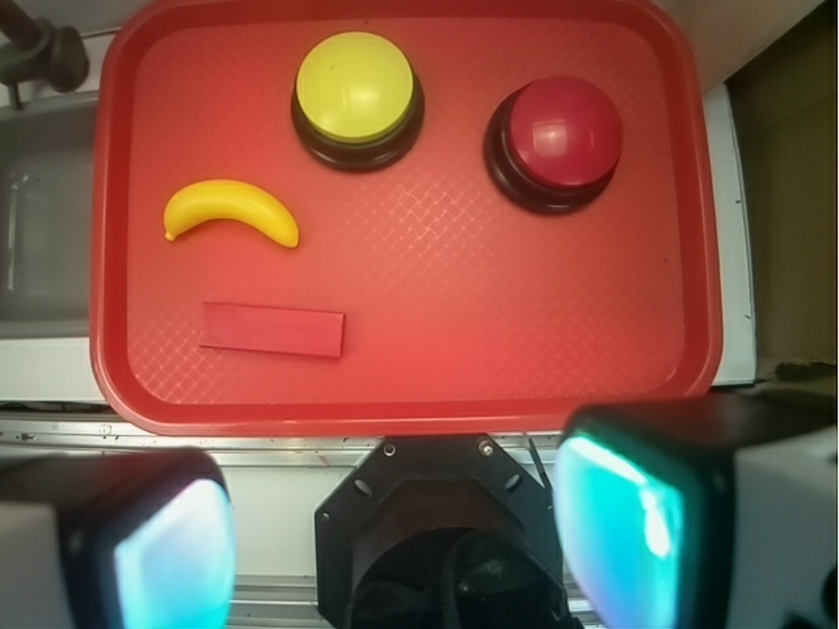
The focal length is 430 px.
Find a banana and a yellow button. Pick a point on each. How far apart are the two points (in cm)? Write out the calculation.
Banana: pixel (231, 209), depth ≈ 26.4 cm
Yellow button: pixel (357, 88), depth ≈ 24.3 cm
Difference across the image ≈ 10.2 cm
Depth difference = 26.4 - 24.3 = 2.1 cm
Distance = √(difference across the image² + depth difference²) = √(10.2² + 2.1²) = 10.4 cm
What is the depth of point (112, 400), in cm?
26.3
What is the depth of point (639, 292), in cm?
27.7
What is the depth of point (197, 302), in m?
0.28
